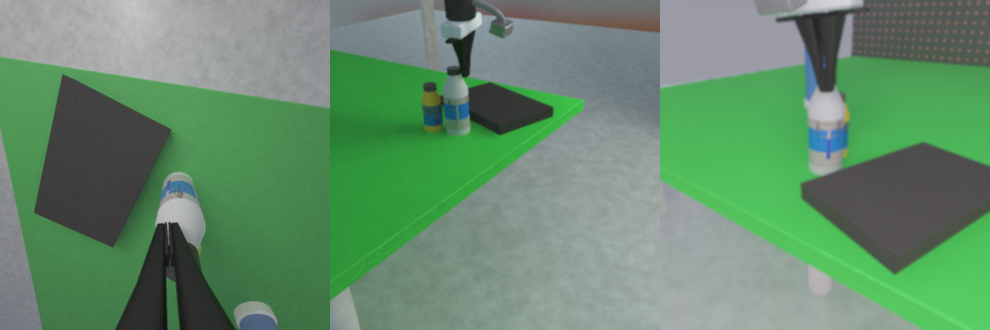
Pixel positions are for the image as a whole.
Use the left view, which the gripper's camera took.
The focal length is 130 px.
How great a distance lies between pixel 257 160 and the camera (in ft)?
0.73

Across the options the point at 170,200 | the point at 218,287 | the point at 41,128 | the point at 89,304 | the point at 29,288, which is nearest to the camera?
the point at 170,200

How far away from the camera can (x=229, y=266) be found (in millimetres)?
294

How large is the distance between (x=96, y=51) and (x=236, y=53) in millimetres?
811

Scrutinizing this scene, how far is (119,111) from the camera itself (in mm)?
192

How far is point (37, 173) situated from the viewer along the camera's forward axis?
26.1 centimetres

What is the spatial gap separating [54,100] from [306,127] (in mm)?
396

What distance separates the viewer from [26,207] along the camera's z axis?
289 mm

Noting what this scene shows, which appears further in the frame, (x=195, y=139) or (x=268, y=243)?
(x=268, y=243)

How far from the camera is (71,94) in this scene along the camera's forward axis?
0.19 metres

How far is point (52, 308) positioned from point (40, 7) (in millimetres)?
1405

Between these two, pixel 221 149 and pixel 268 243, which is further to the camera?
pixel 268 243

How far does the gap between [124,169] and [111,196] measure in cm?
5.9

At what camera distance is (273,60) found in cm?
74.7

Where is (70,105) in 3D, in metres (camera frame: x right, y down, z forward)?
(-0.136, -0.087, 0.194)

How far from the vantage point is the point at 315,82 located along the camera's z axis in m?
0.76

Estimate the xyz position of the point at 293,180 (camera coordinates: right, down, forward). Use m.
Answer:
(0.217, 0.025, 0.227)

